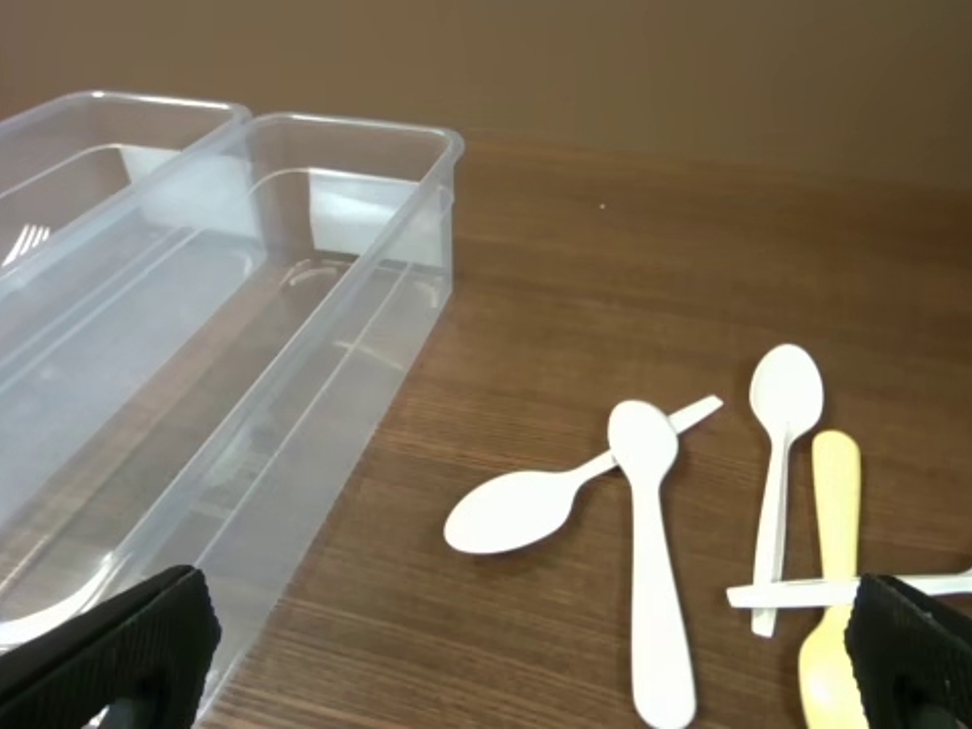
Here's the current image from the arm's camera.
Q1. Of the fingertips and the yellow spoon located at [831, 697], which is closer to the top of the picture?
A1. The fingertips are nearer the top of the picture than the yellow spoon located at [831, 697].

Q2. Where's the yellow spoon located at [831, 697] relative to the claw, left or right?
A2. I'm going with right.

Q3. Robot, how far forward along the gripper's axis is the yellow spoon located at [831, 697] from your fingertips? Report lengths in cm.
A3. That'd be 8.6 cm.

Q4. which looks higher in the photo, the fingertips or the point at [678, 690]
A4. In the photo, the fingertips appear higher than the point at [678, 690].

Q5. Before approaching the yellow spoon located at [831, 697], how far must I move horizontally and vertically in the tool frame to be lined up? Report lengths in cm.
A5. The gripper should go 10.4 cm right and 12.9 cm down.

